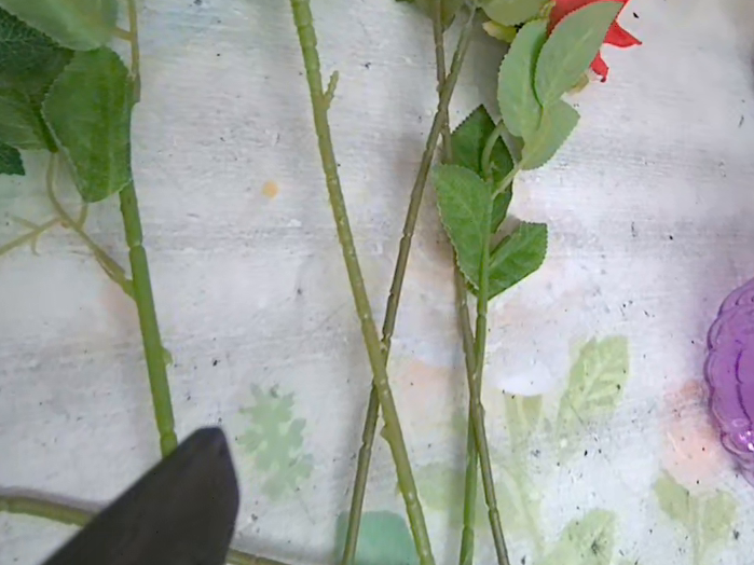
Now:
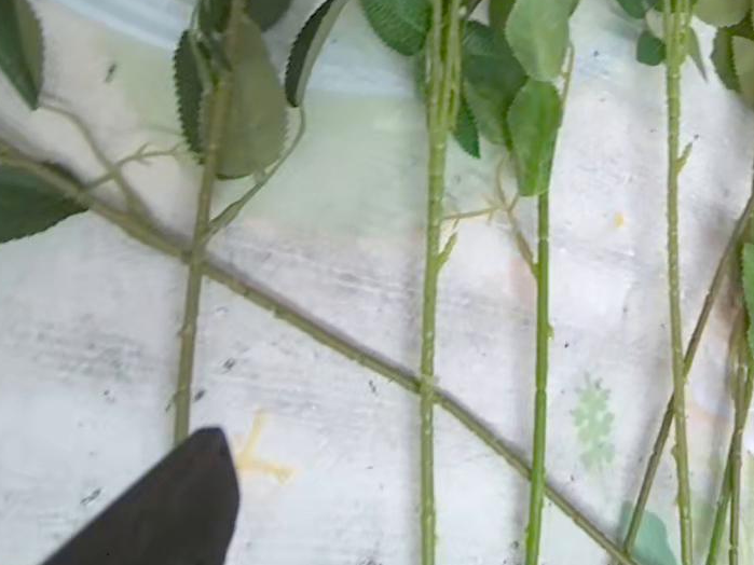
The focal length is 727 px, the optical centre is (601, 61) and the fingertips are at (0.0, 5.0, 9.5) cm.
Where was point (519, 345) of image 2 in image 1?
[133, 389]
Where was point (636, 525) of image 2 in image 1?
[354, 537]
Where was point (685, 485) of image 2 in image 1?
[406, 467]
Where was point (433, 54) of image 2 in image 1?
out of view
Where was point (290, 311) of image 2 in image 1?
out of view
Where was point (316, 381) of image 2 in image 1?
out of view
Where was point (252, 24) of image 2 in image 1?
out of view
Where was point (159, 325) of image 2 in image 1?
out of view
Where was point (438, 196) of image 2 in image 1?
out of view
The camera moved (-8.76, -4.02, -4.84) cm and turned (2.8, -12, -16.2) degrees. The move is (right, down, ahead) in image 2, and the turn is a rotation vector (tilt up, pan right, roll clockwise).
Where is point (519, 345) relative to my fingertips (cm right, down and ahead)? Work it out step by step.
Match in image 1: (133, 389)
Lens distortion: small
With the camera's turn undone = (133, 389) rotated by (-2.8, 12, 16.2) degrees = (250, 281)
Shift in x = 250 - 519 = -269 px
Pixels from centre = 250 - 601 = -351 px
Depth = (focal length × move right - pixels from centre × move ahead) / shift = (727 × (-8.76) - (-351) × (-4.84)) / (-269) = (-6368.52 - 1698.84) / (-269) = -8067.36 / (-269) = 30.0 cm
Right of the camera ≈ -3.4 cm
Down from the camera ≈ 11.0 cm
Offset = (right, down, depth) - fingertips = (-3.4, 11.0, 30.0) - (0.0, 5.0, 9.5) = (-3.4, 6.0, 20.5) cm
Is that point where the fingertips would close? no
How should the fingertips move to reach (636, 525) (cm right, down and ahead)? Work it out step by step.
Match in image 1: (354, 537)
Lens distortion: small
With the camera's turn undone = (354, 537) rotated by (-2.8, 12, 16.2) degrees = (387, 491)
Shift in x = 387 - 636 = -249 px
Pixels from centre = 387 - 601 = -214 px
Depth = (focal length × move right - pixels from centre × move ahead) / shift = (727 × (-8.76) - (-214) × (-4.84)) / (-249) = (-6368.52 - 1035.76) / (-249) = -7404.28 / (-249) = 29.7 cm
Right of the camera ≈ 1.5 cm
Down from the camera ≈ 17.8 cm
Offset = (right, down, depth) - fingertips = (1.5, 17.8, 29.7) - (0.0, 5.0, 9.5) = (1.5, 12.8, 20.2) cm
Is that point where the fingertips would close? no
